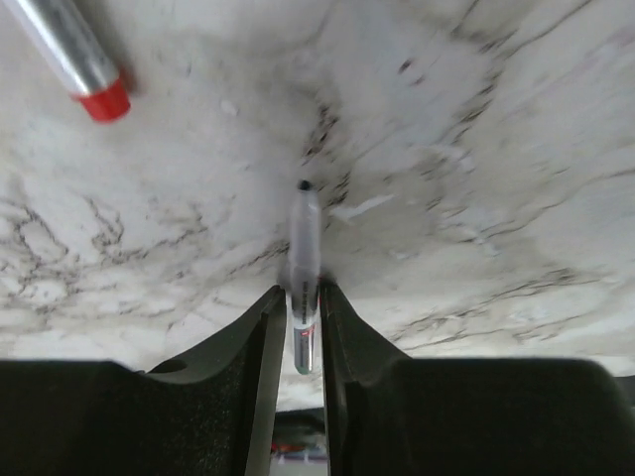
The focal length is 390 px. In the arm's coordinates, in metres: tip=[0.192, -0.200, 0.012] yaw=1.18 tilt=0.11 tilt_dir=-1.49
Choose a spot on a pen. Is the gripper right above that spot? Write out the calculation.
Pen: at (305, 257)
Going straight down, the gripper lands at: (302, 291)
Error right in the picture ≈ 0.003 m
Error up in the picture ≈ 0.023 m
Picture right, in the arm's axes = (cos(yaw), sin(yaw)) = (cos(1.18), sin(1.18)) = (0.381, 0.925)
Picture up, in the arm's axes = (-sin(yaw), cos(yaw)) = (-0.925, 0.381)
Move = error right · picture right + error up · picture up = 0.003 · (0.381, 0.925) + 0.023 · (-0.925, 0.381) = (-0.020, 0.012) m
New position = tip + move = (0.192, -0.200) + (-0.020, 0.012) = (0.172, -0.188) m
Length of the move = √((-0.020)² + 0.012²) = 0.023 m
Lined up (within 0.02 m)? 0.023 ≥ 0.02, so no
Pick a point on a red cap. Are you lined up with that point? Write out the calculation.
Red cap: at (109, 104)
Going straight down, the gripper lands at: (302, 291)
Error right in the picture ≈ -0.037 m
Error up in the picture ≈ 0.083 m
Picture right, in the arm's axes = (cos(yaw), sin(yaw)) = (cos(1.18), sin(1.18)) = (0.381, 0.925)
Picture up, in the arm's axes = (-sin(yaw), cos(yaw)) = (-0.925, 0.381)
Move = error right · picture right + error up · picture up = -0.037 · (0.381, 0.925) + 0.083 · (-0.925, 0.381) = (-0.091, -0.003) m
New position = tip + move = (0.192, -0.200) + (-0.091, -0.003) = (0.101, -0.203) m
Length of the move = √((-0.091)² + (-0.003)²) = 0.091 m
Lined up (within 0.02 m)? 0.091 ≥ 0.02, so no
